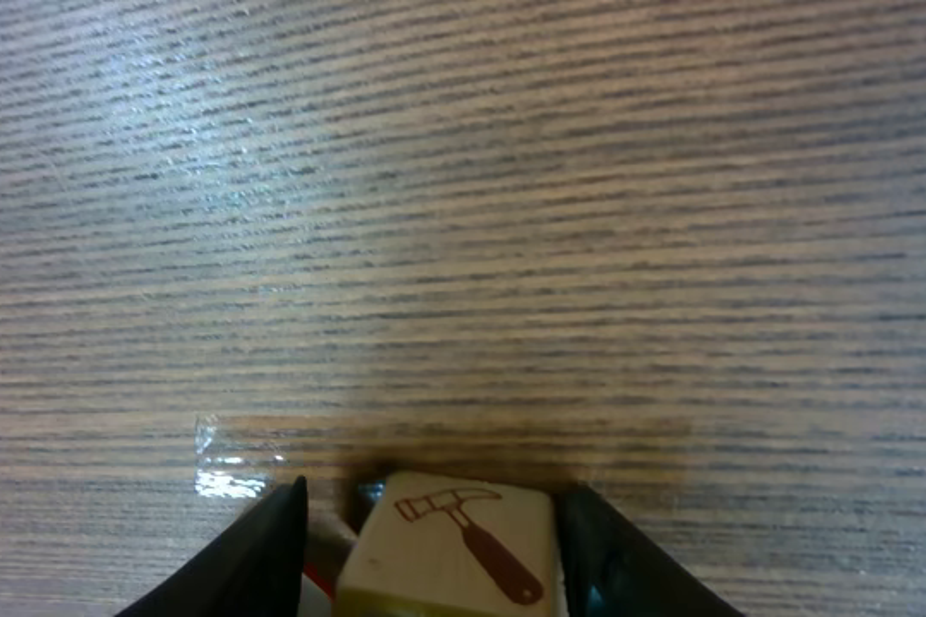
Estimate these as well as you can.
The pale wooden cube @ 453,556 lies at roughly 3 inches from the camera.
